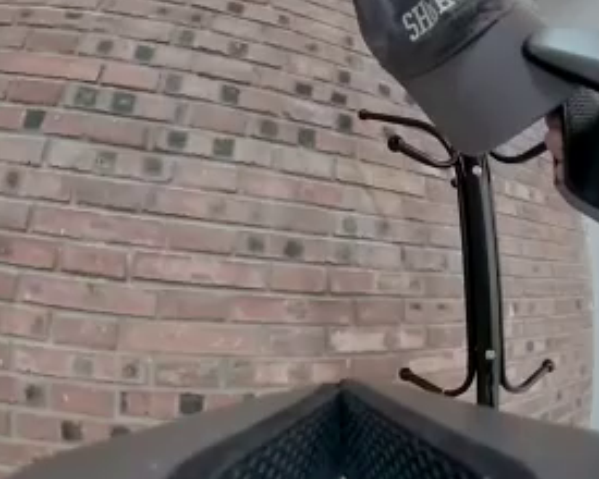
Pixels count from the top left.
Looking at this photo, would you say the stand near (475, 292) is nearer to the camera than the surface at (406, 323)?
yep

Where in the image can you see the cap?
(438, 31)

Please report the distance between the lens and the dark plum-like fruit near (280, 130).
not in view

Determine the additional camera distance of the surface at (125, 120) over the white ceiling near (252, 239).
white ceiling not found

